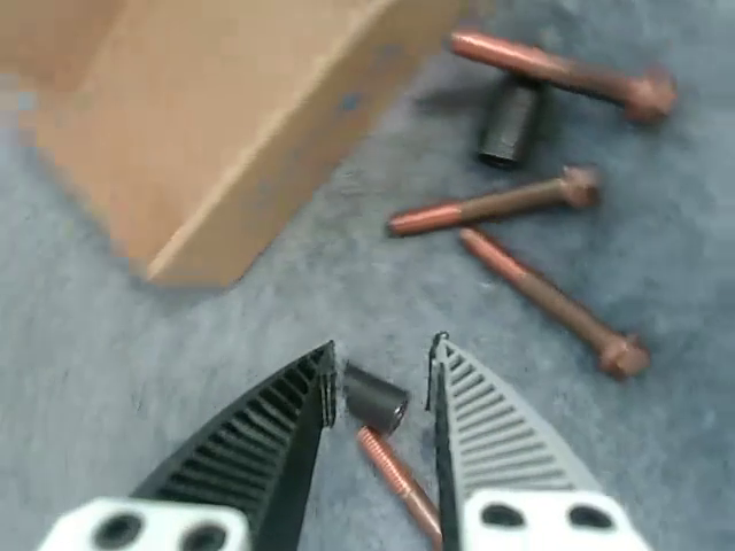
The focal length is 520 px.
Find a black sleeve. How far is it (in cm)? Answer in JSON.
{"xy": [378, 397], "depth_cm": 19.3}
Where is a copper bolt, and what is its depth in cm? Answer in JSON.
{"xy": [399, 478], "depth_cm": 19.5}
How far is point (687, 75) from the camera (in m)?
0.175
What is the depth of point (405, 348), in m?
0.205
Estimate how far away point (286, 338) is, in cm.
22.4
